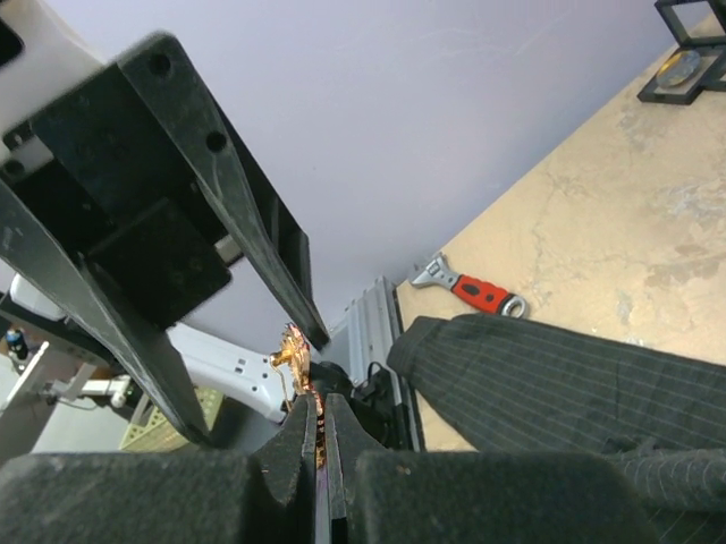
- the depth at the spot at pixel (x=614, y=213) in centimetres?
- 54.6 centimetres
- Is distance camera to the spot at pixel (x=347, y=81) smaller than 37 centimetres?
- no
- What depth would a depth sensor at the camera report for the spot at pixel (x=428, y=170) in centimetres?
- 72.6 centimetres
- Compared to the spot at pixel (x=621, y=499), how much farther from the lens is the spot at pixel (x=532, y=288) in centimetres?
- 54.7 centimetres
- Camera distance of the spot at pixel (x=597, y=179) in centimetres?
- 59.4 centimetres
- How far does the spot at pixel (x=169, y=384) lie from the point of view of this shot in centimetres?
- 15.8 centimetres
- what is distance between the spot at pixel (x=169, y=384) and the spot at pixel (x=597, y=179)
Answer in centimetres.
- 57.0 centimetres
